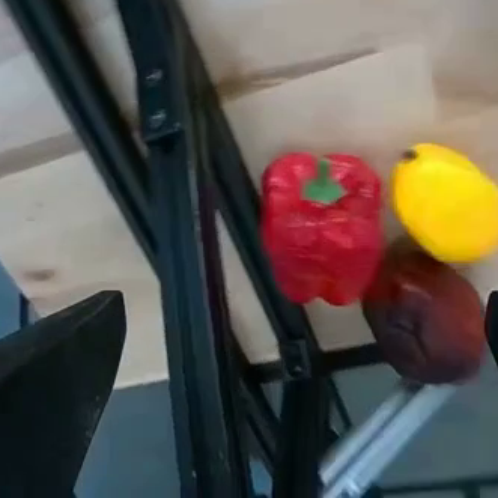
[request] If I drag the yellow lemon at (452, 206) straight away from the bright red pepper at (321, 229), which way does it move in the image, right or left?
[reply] right
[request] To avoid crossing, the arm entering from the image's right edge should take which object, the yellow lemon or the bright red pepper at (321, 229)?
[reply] the yellow lemon
